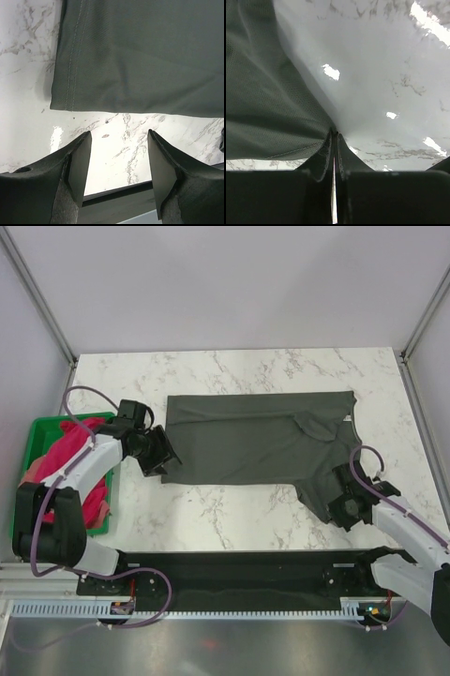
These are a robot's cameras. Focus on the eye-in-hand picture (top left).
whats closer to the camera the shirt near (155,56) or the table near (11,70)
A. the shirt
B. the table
B
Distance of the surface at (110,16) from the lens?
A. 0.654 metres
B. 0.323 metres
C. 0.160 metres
C
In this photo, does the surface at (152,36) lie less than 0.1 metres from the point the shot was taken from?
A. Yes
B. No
B
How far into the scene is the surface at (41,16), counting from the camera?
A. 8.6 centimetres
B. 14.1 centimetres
B
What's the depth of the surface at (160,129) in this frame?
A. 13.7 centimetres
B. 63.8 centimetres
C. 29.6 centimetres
C
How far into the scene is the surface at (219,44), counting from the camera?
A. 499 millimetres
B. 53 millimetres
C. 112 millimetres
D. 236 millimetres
D
